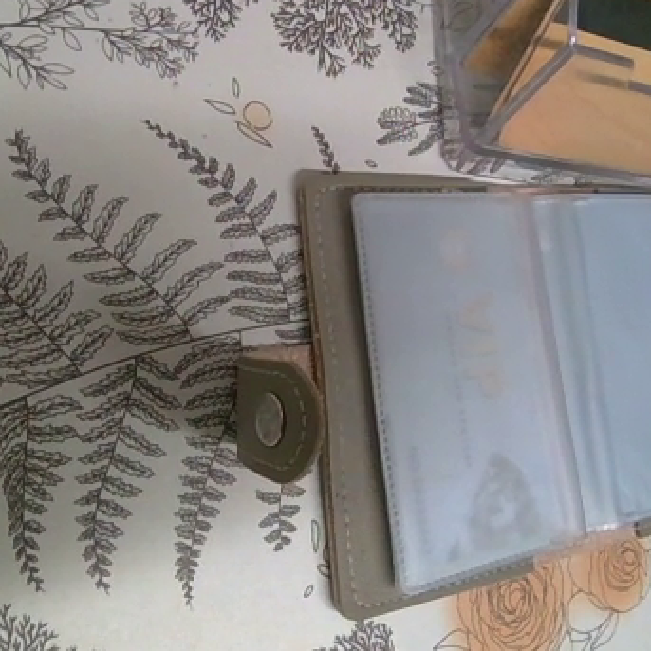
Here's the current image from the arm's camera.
1. Determine the axial distance between the fingertips and the card holder at pixel column 539, row 380. I need it in cm. Number only.
9.3
2. Is the card holder at pixel column 539, row 380 to your left, gripper-wise? (yes/no)
no
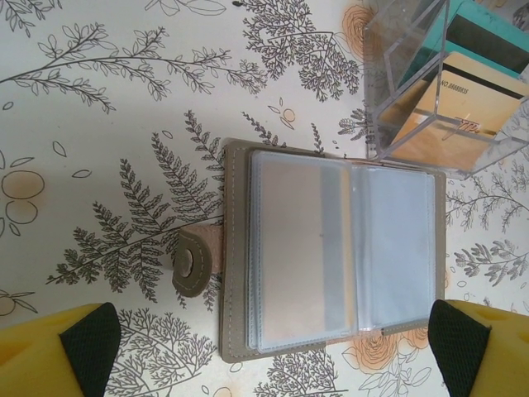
3. Determine the axial distance between the fingertips and the card holder at pixel column 331, row 257. I need it in cm. Number only.
7.1
4. Is the teal card at pixel column 475, row 16 to your left, gripper-wise? (yes/no)
no
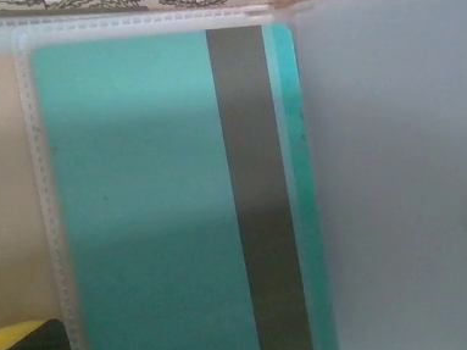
5. Determine the axial distance between the fingertips and the teal credit card at pixel column 139, row 253. I need it in cm. Number only.
1.5
6. Is the teal credit card at pixel column 139, row 253 to your left, gripper-wise? (yes/no)
yes
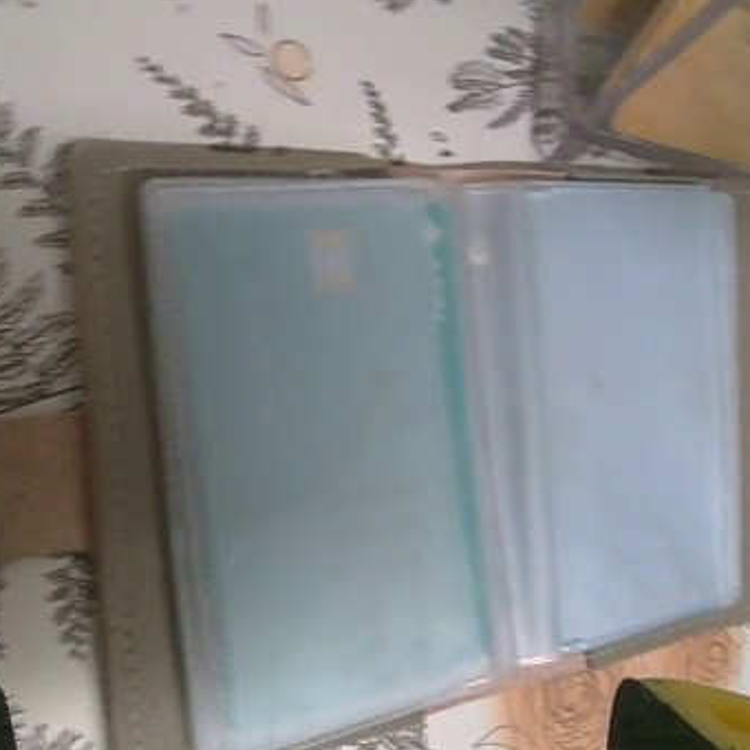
7. Determine the axial distance between the fingertips and the card holder at pixel column 106, row 495. I need it in cm. Number only.
4.7
8. Is the card holder at pixel column 106, row 495 to your left, gripper-wise? (yes/no)
yes
